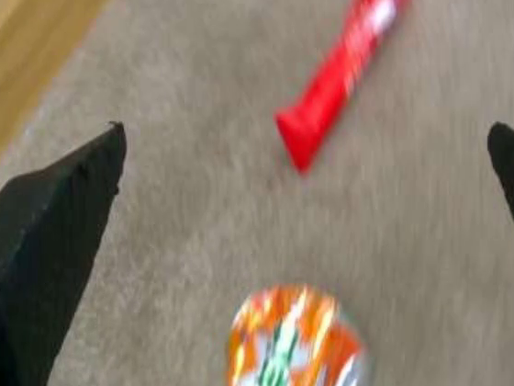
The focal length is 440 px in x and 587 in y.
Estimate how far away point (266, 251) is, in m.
0.413
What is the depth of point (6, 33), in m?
0.575
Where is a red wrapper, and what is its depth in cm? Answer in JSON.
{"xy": [305, 123], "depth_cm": 42.2}
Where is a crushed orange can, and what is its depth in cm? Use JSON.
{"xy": [298, 371], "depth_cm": 30.8}
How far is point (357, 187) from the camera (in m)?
0.409
